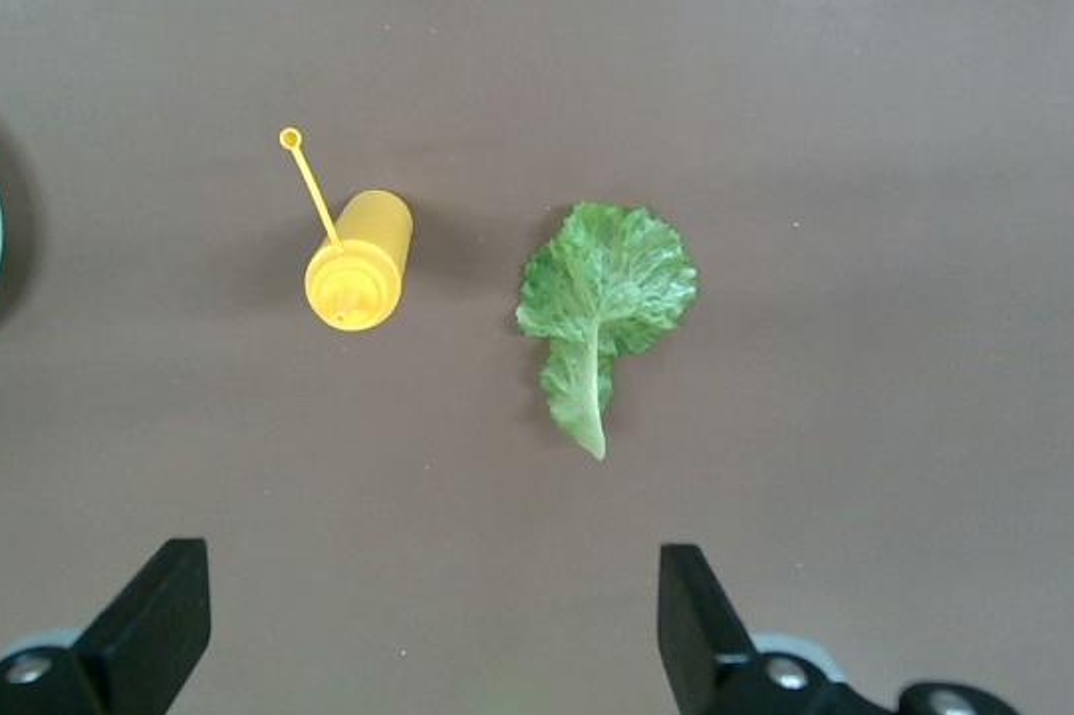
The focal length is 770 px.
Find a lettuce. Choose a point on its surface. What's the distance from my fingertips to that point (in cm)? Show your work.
Where the fingertips would meet: pixel (440, 560), depth ≈ 16.4 cm
Lettuce: pixel (612, 283), depth ≈ 51.3 cm
Ahead = object depth − fingertip depth = 51.3 − 16.4 = 34.9 cm
Right of the fingertips ≈ 9.1 cm
Down from the fingertips ≈ -5.8 cm
Total distance = √(ahead² + right² + down²) = √(34.9² + 9.1² + (-5.8)²) = 36.5 cm
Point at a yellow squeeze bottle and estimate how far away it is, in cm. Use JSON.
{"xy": [356, 269], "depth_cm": 36.7}
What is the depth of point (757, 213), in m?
0.525
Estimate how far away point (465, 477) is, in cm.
57.3
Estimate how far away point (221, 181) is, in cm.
50.0
